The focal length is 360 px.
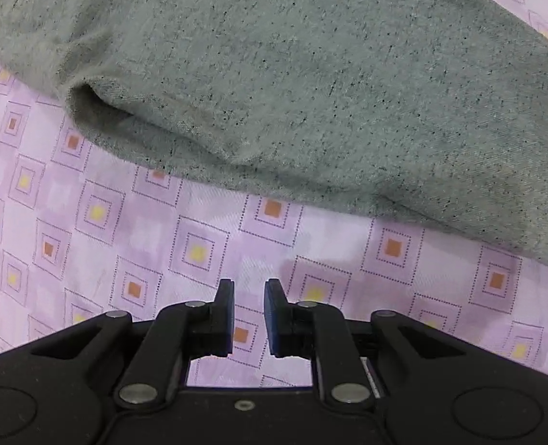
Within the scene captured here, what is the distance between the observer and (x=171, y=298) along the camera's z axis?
0.769ft

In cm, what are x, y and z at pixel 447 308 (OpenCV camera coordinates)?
(12.1, 6.1, 22.6)

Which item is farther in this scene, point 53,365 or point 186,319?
point 186,319

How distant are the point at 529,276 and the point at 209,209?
243mm

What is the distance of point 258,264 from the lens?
0.756 ft

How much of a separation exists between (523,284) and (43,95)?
16.07 inches

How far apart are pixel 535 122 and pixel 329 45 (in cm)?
16.2

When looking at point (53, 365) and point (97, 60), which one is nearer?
point (53, 365)

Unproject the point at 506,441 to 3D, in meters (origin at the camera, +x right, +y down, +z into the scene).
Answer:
(0.040, 0.038, 0.043)

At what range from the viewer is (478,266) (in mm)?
223

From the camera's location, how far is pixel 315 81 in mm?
217

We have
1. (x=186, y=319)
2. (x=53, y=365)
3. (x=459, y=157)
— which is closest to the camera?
(x=53, y=365)

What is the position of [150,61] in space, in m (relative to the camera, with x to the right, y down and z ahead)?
(-0.084, -0.111, 0.222)

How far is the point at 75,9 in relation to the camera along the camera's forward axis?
0.223 metres

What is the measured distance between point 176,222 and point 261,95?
99mm

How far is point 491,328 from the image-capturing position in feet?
0.739

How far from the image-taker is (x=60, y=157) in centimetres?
23.8

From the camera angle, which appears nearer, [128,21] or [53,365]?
[53,365]

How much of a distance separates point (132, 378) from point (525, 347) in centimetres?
29.1

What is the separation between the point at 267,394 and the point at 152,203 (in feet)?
0.637

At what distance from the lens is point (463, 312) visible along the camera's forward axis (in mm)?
225

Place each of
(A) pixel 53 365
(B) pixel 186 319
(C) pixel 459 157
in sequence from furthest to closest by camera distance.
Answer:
1. (C) pixel 459 157
2. (B) pixel 186 319
3. (A) pixel 53 365

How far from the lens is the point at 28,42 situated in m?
0.230
